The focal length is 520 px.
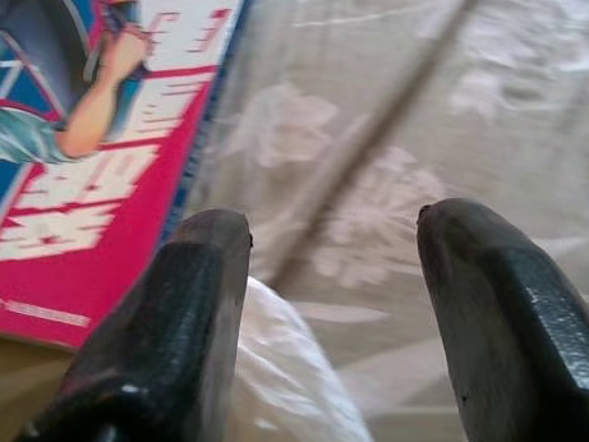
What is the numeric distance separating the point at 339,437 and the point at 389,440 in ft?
0.08

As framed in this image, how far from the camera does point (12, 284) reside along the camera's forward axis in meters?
0.16

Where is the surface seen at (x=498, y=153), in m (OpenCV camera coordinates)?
(0.089, -0.029, 0.221)

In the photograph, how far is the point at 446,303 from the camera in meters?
0.09

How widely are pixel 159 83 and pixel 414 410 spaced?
0.15 m

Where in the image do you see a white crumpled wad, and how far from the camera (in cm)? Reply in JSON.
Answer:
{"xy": [291, 429], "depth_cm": 15.2}

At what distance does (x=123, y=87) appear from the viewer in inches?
7.84

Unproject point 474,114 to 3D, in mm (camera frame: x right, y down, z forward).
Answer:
(81, -48, 228)

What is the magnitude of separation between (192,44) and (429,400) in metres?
0.16

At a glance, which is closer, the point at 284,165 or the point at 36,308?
the point at 36,308

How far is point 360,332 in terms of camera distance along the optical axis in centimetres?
17.9

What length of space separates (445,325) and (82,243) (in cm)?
12.3

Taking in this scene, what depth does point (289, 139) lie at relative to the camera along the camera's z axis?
21.0 centimetres

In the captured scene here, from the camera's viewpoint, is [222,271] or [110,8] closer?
[222,271]

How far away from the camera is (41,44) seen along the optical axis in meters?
0.20

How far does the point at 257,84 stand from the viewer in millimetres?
221

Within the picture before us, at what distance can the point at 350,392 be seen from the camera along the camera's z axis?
168 mm

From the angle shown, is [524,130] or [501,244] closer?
[501,244]
